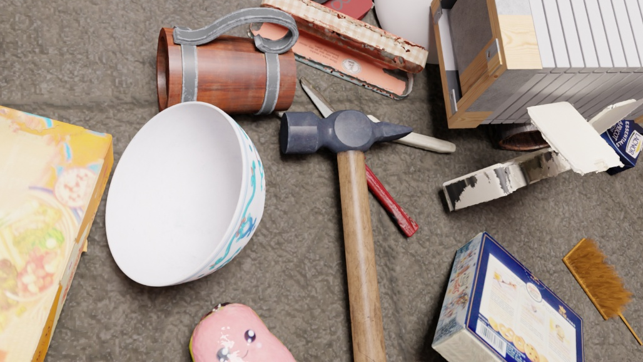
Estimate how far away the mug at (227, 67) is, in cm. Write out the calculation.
Opposite edges: (156, 66), (295, 66)
Physical size ≈ 12.4 cm
Size in the image = 295 - 156 = 139 px
Focal length ≈ 570 px
Depth = focal length × physical size / size in the image = 570 × 12.4 / 139 = 50.8 cm
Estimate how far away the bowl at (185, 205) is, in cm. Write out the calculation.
Opposite edges: (182, 102), (182, 283)
Physical size ≈ 14.8 cm
Size in the image = 283 - 102 = 181 px
Depth = focal length × physical size / size in the image = 570 × 14.8 / 181 = 46.6 cm
